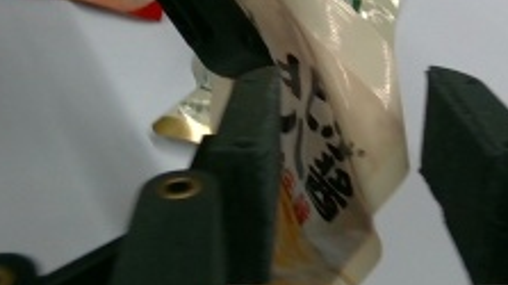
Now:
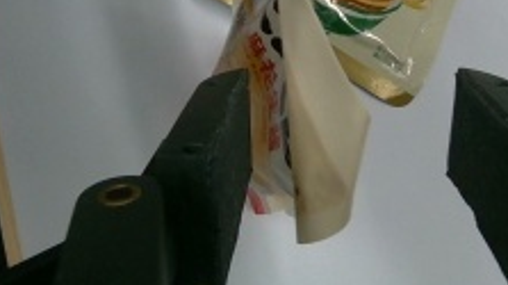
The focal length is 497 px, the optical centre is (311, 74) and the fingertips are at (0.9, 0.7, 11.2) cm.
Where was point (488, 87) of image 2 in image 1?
[456, 85]
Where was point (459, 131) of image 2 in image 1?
[429, 128]
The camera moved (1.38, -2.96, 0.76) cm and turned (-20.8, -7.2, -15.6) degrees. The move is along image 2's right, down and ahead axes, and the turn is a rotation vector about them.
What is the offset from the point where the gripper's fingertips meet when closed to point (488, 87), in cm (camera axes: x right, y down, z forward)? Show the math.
Same point in image 1: (456, 85)
Lens distortion: small
Without the rotation = (456, 85) rotated by (20.8, 7.2, 15.6) degrees = (552, -51)
Parallax in y = -51 - 87 = -138 px
Pixels from centre = -51 - 74 = -125 px
Depth = (focal length × move down - pixels from centre × move ahead) / parallax = (497 × (-2.96) - (-125) × 0.76) / (-138) = (-1471.12 - (-95)) / (-138) = -1376.12 / (-138) = 10.0 cm
Right of the camera = (x - centre x) × depth / focal length = (488 - 311) × 10.0 / 497 = 3.6 cm
Down from the camera = (y - centre y) × depth / focal length = (87 - 74) × 10.0 / 497 = 0.3 cm
Offset = (right, down, depth) - fingertips = (3.6, 0.3, 10.0) - (0.9, 0.7, 11.2) = (2.7, -0.4, -1.2) cm
If I closed now, would that point be between the fingertips? maybe
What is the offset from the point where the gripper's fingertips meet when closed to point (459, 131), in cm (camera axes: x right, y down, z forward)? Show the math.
Same point in image 1: (429, 128)
Lens distortion: small
Without the rotation = (429, 128) rotated by (20.8, 7.2, 15.6) degrees = (505, -14)
Parallax in y = -14 - 131 = -145 px
Pixels from centre = -14 - 74 = -88 px
Depth = (focal length × move down - pixels from centre × move ahead) / parallax = (497 × (-2.96) - (-88) × 0.76) / (-145) = (-1471.12 - (-66.88)) / (-145) = -1404.24 / (-145) = 9.7 cm
Right of the camera = (x - centre x) × depth / focal length = (459 - 311) × 9.7 / 497 = 2.9 cm
Down from the camera = (y - centre y) × depth / focal length = (131 - 74) × 9.7 / 497 = 1.1 cm
Offset = (right, down, depth) - fingertips = (2.9, 1.1, 9.7) - (0.9, 0.7, 11.2) = (2.0, 0.4, -1.5) cm
If I closed now, would that point be between the fingertips? yes
